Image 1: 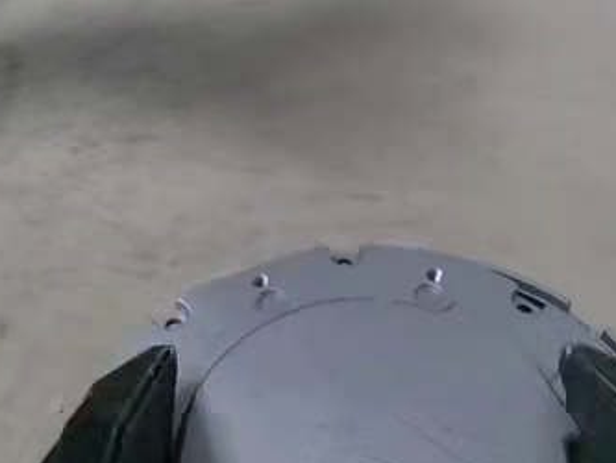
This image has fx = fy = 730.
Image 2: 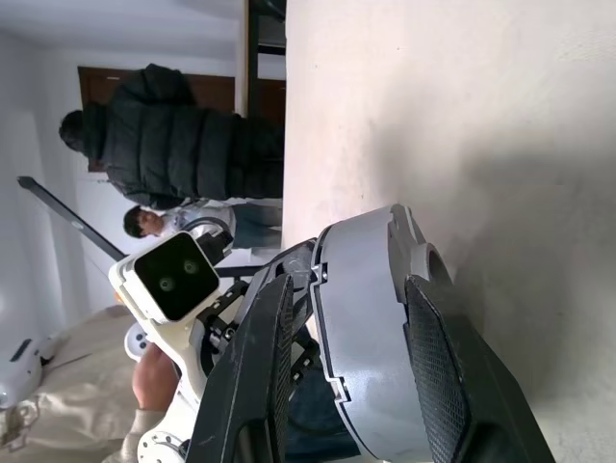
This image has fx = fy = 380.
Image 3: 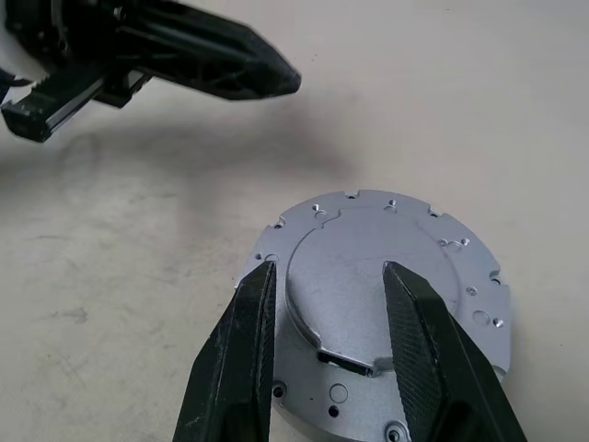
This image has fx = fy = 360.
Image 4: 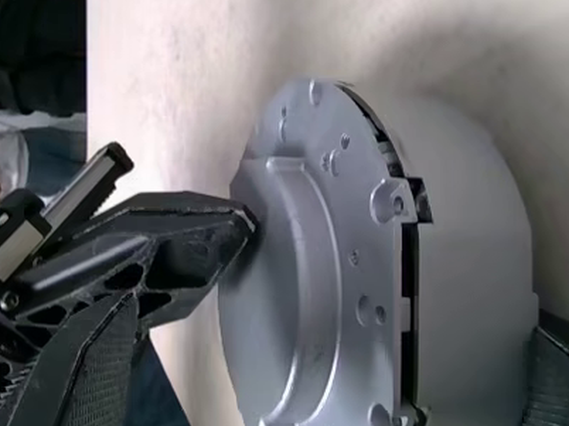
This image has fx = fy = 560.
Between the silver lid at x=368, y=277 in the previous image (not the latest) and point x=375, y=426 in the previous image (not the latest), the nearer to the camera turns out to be point x=375, y=426 in the previous image (not the latest).
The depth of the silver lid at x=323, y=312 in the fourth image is 0.100 metres.
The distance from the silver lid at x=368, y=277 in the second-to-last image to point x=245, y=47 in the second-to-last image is 0.096 metres.
